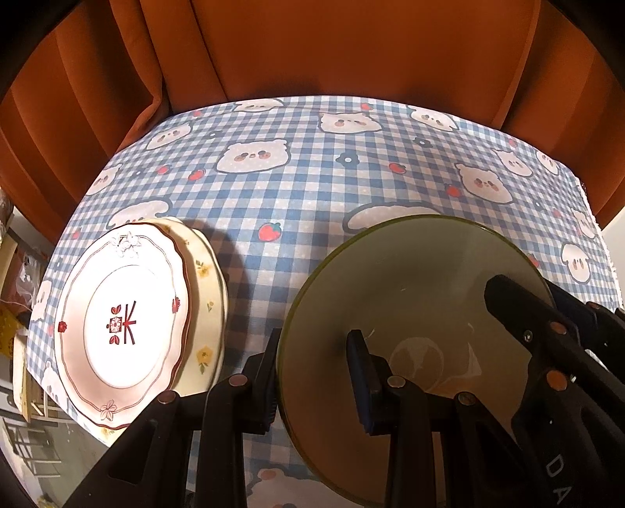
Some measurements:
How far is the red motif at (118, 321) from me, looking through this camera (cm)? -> It's 15.9 centimetres away.
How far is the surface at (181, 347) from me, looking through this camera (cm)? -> It's 12.9 centimetres away.
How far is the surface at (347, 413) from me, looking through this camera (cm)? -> It's 10.5 centimetres away.
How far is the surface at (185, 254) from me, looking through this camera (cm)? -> It's 16.9 centimetres away.
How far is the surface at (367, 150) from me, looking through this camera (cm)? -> It's 29.3 centimetres away.
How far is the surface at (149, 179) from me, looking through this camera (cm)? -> It's 28.4 centimetres away.
